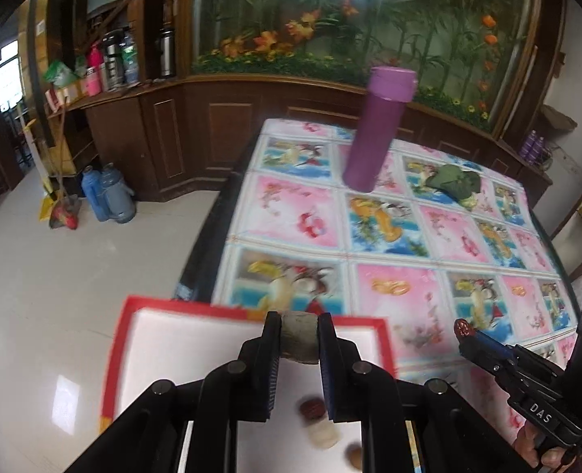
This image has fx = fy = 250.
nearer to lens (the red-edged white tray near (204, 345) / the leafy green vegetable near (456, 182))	the red-edged white tray
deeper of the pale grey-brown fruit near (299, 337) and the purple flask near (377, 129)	the purple flask
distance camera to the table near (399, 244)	0.345 metres
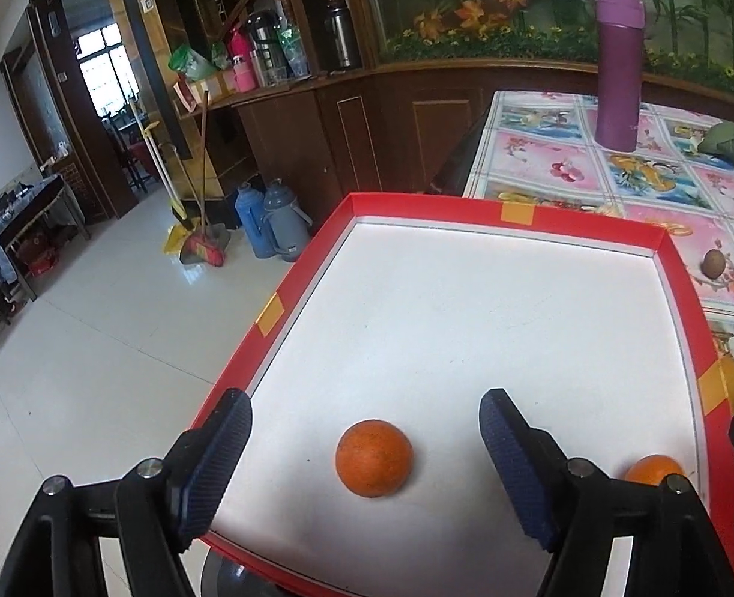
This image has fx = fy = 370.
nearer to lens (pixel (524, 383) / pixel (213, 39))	pixel (524, 383)
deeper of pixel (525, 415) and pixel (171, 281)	pixel (171, 281)
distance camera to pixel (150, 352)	1.439 metres
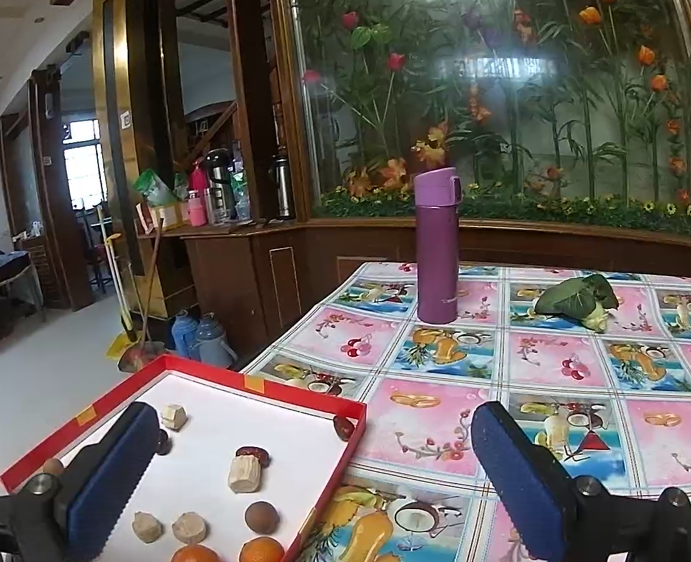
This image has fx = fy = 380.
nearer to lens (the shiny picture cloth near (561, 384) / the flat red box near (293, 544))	the flat red box
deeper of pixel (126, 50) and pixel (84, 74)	pixel (84, 74)
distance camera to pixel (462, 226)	1.331 metres
